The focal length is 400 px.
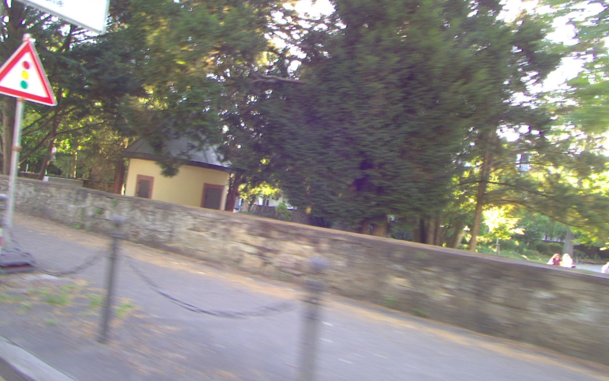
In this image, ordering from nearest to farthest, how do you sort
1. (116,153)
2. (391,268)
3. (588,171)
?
(391,268) < (588,171) < (116,153)

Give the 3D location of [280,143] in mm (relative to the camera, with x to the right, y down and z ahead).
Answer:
(-550, -1009, 9123)

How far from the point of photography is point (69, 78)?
11351mm

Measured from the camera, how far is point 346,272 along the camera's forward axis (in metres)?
5.72

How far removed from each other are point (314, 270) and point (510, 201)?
12.0 m

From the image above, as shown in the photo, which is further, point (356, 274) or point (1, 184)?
point (1, 184)

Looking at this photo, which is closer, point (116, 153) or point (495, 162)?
point (495, 162)

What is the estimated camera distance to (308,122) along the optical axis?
374 inches

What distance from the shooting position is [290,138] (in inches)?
345

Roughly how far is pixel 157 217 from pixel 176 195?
268 inches

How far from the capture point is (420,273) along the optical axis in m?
5.22

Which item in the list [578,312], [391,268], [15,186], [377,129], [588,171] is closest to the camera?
[578,312]

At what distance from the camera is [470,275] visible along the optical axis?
494cm

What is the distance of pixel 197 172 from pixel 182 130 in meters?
5.81

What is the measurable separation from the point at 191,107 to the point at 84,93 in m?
6.90

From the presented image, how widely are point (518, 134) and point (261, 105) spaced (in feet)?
22.0

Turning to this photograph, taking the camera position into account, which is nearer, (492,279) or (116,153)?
(492,279)

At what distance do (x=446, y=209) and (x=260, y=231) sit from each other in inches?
190

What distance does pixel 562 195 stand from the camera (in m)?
13.7

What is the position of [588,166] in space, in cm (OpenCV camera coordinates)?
(964, -77, 1418)

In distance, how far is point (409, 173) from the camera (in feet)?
28.7

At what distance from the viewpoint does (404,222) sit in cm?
923

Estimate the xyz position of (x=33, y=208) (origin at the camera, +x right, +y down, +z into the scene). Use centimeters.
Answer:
(-702, 46, 1008)
